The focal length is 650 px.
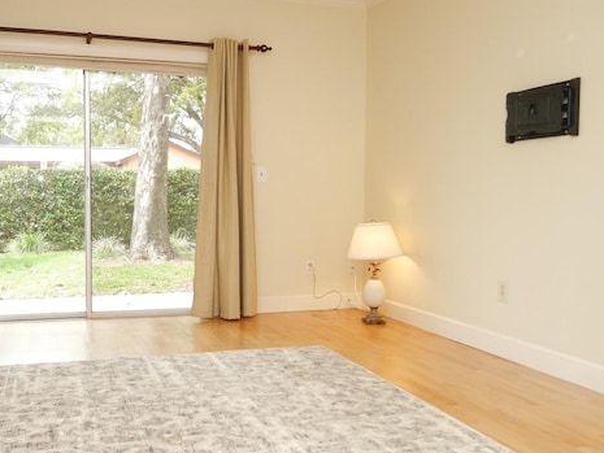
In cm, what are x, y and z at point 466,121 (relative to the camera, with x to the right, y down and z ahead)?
(102, -65, 411)

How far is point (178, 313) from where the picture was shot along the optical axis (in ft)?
16.3

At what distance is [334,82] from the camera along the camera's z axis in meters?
5.30

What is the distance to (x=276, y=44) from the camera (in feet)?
16.8

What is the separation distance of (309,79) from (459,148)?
1.56 meters

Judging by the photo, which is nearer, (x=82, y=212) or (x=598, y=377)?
(x=598, y=377)

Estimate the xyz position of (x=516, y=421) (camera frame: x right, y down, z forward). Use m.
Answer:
(0.86, 0.78, 2.64)

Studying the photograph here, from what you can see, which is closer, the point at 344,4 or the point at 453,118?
the point at 453,118

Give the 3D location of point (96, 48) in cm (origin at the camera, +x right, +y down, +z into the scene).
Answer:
(-146, -126, 459)

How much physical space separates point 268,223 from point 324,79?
124 centimetres

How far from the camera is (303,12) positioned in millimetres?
5203

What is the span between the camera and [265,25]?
5091 mm

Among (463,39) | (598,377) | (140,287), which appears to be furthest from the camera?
(140,287)

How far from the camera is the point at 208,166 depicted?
4.78 meters

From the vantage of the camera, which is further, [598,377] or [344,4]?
[344,4]

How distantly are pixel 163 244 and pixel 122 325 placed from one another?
72 centimetres

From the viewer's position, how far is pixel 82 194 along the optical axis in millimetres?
4782

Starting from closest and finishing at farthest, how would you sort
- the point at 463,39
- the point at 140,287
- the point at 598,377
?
the point at 598,377, the point at 463,39, the point at 140,287

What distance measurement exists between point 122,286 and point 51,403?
2.22 metres

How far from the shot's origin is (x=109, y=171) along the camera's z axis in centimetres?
481

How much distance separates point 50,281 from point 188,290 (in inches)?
41.3

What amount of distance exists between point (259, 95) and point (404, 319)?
6.69 ft

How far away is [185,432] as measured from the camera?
2398 mm
